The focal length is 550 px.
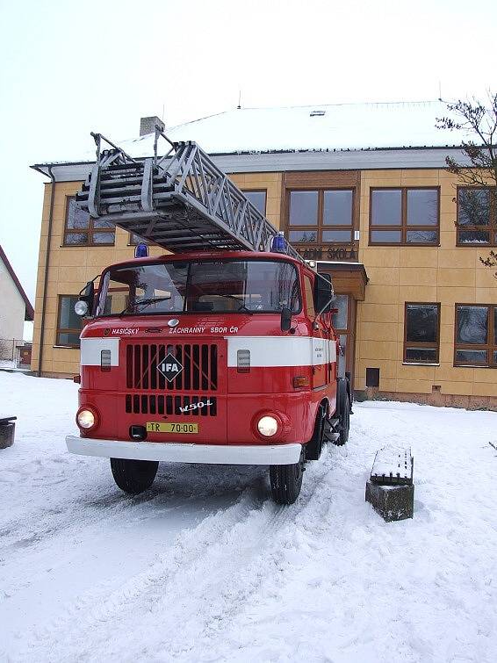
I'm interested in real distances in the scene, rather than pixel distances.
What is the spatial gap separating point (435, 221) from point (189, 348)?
13907mm

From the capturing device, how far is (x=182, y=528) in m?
4.59

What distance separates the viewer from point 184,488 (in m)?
5.98

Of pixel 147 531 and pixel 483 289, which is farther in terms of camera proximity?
pixel 483 289

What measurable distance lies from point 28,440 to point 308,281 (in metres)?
5.03

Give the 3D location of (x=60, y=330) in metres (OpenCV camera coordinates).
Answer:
(-6.68, -0.03, 19.48)

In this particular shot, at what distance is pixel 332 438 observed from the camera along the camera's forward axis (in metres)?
7.70

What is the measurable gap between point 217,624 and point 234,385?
2.01m

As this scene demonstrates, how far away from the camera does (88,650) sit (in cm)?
274

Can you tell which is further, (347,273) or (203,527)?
(347,273)

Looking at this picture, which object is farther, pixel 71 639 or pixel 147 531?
pixel 147 531

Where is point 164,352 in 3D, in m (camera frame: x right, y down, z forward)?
(-0.73, 0.18, 4.79)

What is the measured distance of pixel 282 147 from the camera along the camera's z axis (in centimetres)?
1792

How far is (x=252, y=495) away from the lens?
5.58 meters

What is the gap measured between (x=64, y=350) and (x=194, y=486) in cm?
1448

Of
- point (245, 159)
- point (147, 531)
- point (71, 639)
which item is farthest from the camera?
point (245, 159)

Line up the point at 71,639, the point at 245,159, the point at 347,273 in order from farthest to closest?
the point at 245,159 > the point at 347,273 > the point at 71,639

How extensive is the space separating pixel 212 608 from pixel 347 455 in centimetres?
488

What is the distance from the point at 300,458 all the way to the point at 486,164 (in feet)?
13.7

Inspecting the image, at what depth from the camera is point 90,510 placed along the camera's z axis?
5.09 metres

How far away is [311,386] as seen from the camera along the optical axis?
5.17 m

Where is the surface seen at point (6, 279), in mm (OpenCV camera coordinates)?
(-15984, -3422, 36297)

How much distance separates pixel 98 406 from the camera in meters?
5.02
